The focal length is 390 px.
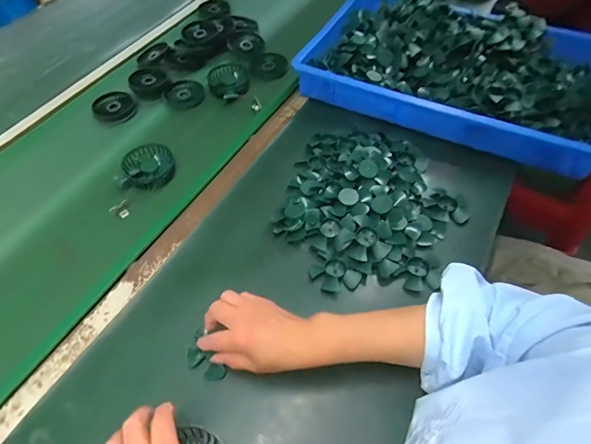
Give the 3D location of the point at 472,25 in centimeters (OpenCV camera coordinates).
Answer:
(33.7, -37.6, 78.6)

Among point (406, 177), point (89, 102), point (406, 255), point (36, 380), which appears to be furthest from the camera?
point (89, 102)

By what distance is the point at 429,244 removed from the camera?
59.3 cm

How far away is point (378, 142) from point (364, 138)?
27 mm

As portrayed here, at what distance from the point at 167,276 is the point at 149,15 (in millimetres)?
806

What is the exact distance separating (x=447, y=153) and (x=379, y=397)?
18.32 inches

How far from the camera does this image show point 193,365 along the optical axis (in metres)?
0.485

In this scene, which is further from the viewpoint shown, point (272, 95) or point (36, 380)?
point (272, 95)

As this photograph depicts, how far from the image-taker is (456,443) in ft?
1.038

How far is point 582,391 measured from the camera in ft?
0.914

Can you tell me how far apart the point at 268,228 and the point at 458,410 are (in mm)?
346

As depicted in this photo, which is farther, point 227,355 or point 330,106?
point 330,106

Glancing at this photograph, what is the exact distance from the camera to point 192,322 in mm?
519

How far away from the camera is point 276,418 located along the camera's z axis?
1.468 ft

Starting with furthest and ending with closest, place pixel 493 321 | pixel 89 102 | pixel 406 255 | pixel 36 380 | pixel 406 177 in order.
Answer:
pixel 89 102 > pixel 406 177 > pixel 406 255 > pixel 36 380 > pixel 493 321

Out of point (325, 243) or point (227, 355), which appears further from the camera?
point (325, 243)

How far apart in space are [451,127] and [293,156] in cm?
27.3

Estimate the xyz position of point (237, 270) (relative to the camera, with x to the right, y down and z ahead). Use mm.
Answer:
(-84, 69, 551)

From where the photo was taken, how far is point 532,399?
0.303m

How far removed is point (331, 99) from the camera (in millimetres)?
767

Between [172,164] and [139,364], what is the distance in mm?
340

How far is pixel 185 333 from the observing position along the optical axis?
511 mm

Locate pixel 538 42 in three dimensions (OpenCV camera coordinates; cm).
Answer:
(47.2, -35.0, 81.0)
